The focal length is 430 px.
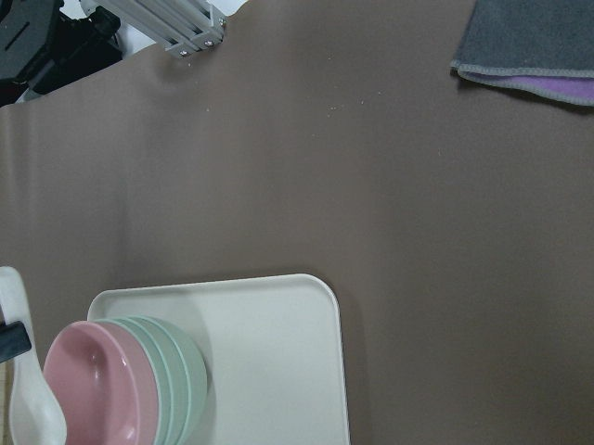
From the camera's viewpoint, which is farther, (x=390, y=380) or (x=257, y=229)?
(x=257, y=229)

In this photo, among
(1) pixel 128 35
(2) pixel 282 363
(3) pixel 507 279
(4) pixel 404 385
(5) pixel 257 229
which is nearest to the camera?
(3) pixel 507 279

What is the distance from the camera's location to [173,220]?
1.537ft

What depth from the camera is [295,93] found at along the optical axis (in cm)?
41.7

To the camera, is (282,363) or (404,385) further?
(282,363)

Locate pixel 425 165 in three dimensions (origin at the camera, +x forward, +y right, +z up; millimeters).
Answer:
(356, 106, 46)

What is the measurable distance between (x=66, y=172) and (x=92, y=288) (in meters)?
0.159

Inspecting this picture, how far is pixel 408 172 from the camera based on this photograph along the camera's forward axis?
0.362m

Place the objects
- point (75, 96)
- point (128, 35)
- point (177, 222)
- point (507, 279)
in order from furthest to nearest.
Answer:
1. point (128, 35)
2. point (75, 96)
3. point (177, 222)
4. point (507, 279)

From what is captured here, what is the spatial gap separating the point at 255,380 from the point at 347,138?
0.240m

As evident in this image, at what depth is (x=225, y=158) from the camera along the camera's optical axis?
446 millimetres

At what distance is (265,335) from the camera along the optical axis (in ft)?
1.320

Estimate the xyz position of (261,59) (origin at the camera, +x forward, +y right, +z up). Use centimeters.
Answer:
(43.8, -3.8, 16.5)

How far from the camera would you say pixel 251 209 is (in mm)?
426

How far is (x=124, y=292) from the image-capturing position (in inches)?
18.86

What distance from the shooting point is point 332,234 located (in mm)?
386

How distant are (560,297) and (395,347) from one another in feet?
0.414

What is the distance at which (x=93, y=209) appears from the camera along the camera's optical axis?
52.5cm

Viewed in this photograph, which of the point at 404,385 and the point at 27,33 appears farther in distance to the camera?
the point at 27,33

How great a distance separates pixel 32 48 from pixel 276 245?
0.458 metres

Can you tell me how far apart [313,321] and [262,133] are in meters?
0.190

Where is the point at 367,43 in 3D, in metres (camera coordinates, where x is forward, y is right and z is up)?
(0.390, 0.063, 0.162)

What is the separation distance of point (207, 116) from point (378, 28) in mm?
195
